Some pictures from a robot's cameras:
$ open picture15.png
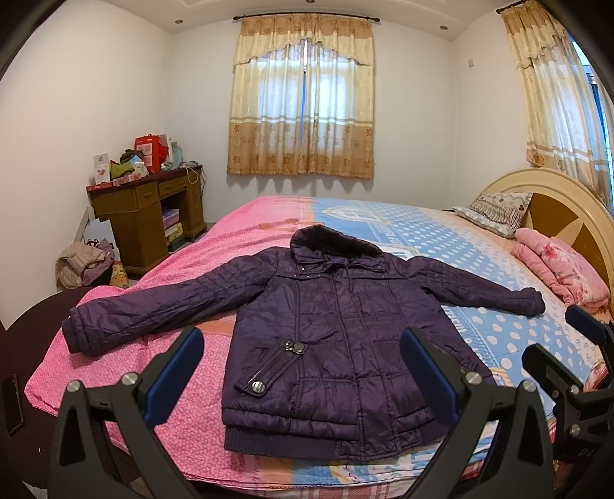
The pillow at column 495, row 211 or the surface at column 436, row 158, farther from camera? surface at column 436, row 158
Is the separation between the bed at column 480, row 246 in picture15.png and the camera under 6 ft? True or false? true
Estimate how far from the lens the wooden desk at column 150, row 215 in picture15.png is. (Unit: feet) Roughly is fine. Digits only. 5
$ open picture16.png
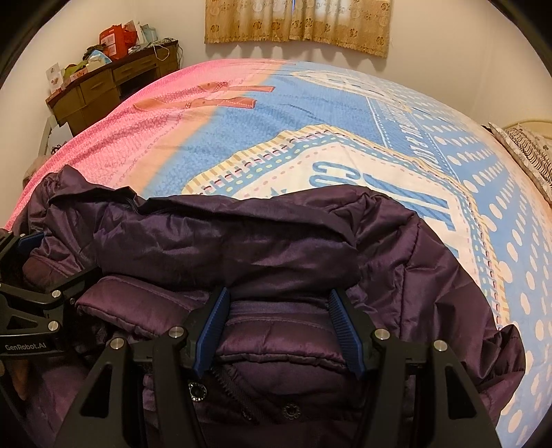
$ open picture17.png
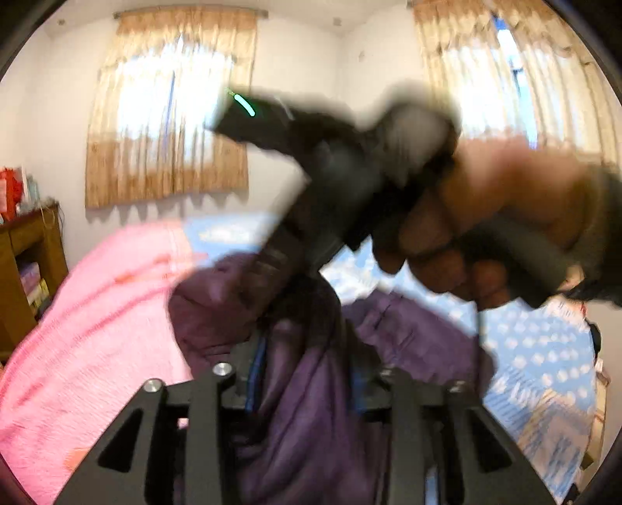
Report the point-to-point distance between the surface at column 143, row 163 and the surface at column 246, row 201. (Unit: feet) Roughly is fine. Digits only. 3
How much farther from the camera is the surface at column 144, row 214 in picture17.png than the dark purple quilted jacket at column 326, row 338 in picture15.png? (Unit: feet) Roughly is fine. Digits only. 4
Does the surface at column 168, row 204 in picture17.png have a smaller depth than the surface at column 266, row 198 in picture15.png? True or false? false
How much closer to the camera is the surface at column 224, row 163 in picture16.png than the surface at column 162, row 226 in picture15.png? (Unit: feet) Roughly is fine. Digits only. 5
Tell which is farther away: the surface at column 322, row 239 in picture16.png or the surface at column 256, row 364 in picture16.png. surface at column 322, row 239 in picture16.png
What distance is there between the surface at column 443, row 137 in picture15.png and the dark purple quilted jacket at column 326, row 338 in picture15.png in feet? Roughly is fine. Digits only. 8
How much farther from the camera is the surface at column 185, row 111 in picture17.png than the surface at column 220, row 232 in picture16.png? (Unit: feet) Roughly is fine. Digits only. 4
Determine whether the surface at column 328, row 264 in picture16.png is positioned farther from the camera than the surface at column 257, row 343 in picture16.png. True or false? true
